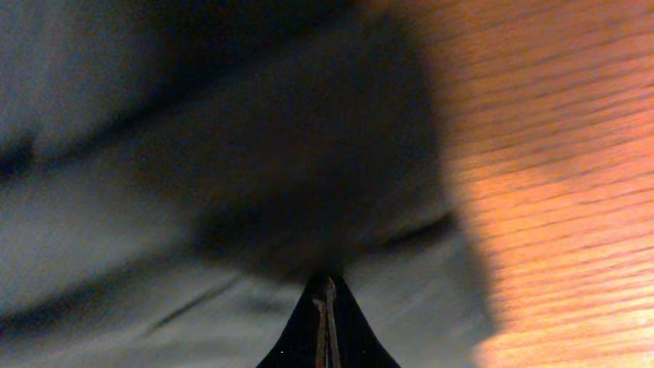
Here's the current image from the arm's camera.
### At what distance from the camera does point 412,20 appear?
About 71 mm from the camera.

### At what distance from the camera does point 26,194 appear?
About 89 mm from the camera.

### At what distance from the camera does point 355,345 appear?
About 61 mm from the camera.

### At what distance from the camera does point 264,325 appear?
About 112 mm from the camera.

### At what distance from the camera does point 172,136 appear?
About 82 mm from the camera.

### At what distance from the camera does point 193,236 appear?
About 95 mm from the camera.

